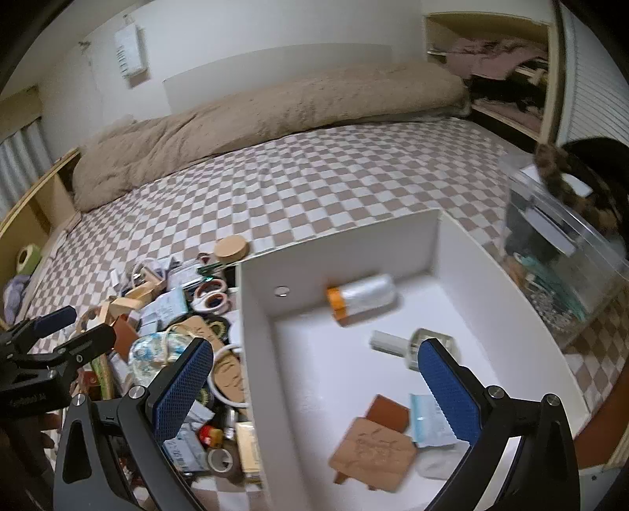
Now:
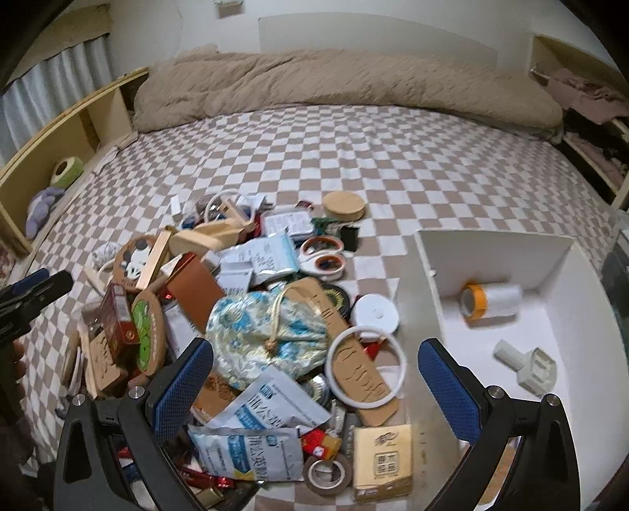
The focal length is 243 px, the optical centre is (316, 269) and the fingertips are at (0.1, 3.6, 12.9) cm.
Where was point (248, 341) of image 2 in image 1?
[153, 366]
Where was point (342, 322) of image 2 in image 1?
[221, 344]
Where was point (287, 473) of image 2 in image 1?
[197, 462]
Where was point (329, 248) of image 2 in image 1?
[217, 288]
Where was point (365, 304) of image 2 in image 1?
[237, 327]
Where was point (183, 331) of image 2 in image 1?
[123, 370]
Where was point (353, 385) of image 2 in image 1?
[232, 390]
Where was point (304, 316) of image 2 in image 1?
[183, 344]
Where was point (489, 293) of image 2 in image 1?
[348, 291]
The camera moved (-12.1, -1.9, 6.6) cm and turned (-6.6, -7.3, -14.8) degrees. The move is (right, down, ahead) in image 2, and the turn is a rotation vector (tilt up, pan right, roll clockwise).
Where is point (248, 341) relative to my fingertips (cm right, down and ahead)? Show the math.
In image 1: (153, 366)
Lens distortion: too large to triangulate
Depth ≈ 18.1 cm
Right of the camera ≈ -5.4 cm
Down from the camera ≈ 5.7 cm
Offset = (right, down, depth) - fingertips = (-5.4, 5.7, 18.1) - (0.1, 3.6, 12.9) = (-5.5, 2.1, 5.2) cm
Between the fingers? no
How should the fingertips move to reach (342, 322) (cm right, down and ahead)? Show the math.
In image 1: (221, 344)
Lens distortion: too large to triangulate
Depth ≈ 22.5 cm
Right of the camera ≈ 2.5 cm
Down from the camera ≈ 5.1 cm
Offset = (right, down, depth) - fingertips = (2.5, 5.1, 22.5) - (0.1, 3.6, 12.9) = (2.4, 1.5, 9.6) cm
Between the fingers? no
